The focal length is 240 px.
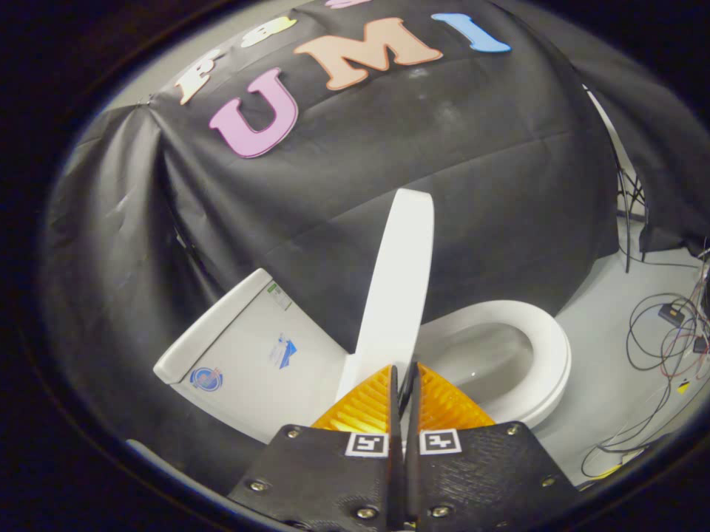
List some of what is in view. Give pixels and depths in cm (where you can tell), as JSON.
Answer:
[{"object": "thin dark stand pole", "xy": [627, 212]}, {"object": "pale grey smooth floor", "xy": [604, 346], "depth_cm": 37.4}]

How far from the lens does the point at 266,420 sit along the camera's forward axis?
28.4 cm

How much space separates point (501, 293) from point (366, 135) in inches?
26.22

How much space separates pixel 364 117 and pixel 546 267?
0.742 meters

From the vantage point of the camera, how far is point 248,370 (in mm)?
326

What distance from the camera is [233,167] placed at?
0.673 m

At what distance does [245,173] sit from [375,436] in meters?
0.819

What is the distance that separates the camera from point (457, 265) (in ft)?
2.124

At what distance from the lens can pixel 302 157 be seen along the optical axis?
2.031 ft

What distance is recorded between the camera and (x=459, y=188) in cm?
55.7

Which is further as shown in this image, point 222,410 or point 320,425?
point 222,410

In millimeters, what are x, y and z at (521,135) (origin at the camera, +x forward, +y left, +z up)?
(442, -413, 415)

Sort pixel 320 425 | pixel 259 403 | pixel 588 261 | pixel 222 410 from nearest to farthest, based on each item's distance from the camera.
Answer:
pixel 320 425 < pixel 222 410 < pixel 259 403 < pixel 588 261

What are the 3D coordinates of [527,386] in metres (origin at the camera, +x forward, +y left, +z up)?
(0.248, -0.245, -0.207)

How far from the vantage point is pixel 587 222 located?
49.8 centimetres

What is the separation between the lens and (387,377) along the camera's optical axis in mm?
118

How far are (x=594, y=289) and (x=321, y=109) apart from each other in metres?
1.185

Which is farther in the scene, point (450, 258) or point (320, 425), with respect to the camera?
point (450, 258)
